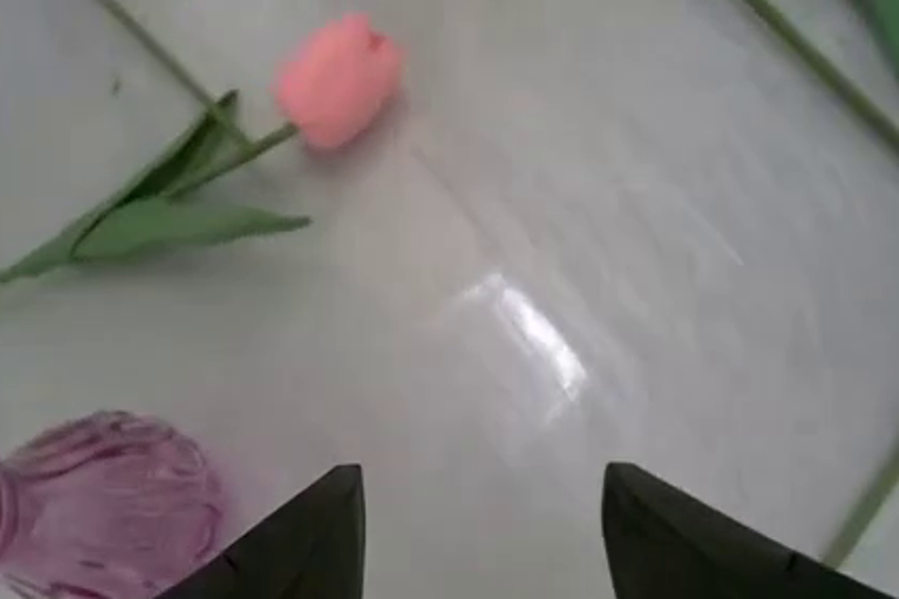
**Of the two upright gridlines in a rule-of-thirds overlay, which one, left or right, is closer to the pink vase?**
left

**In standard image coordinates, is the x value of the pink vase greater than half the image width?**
no

